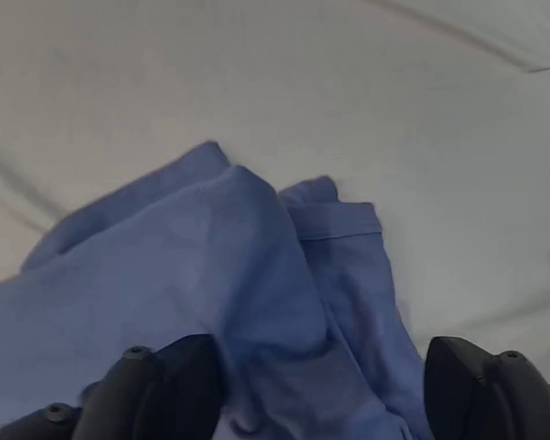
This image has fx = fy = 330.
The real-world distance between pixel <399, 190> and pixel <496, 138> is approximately 8.9 centimetres.
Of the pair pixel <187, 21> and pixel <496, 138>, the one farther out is pixel <187, 21>.
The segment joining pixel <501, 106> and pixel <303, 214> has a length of 17.4 centimetres.
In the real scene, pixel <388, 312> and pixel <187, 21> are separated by 24.5 centimetres, point to point.
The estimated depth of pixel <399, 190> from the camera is 18.1 centimetres.
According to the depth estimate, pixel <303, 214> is 16.8 centimetres from the camera.
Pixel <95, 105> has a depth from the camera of 20.4 centimetres.
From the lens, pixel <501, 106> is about 19.3 centimetres away.
